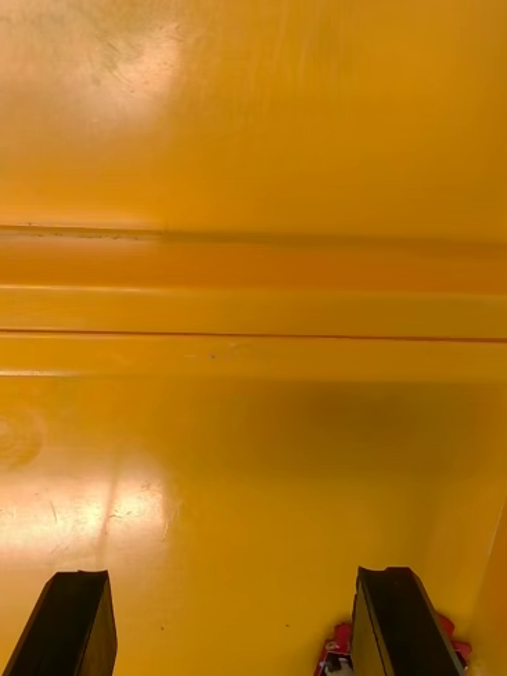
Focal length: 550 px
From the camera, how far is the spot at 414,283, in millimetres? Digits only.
183
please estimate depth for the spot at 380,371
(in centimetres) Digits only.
18.1
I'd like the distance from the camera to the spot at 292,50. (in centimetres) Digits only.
20.2
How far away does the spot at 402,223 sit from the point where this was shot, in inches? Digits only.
9.0
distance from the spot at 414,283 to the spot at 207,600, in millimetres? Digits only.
208
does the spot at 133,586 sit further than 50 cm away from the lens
No.
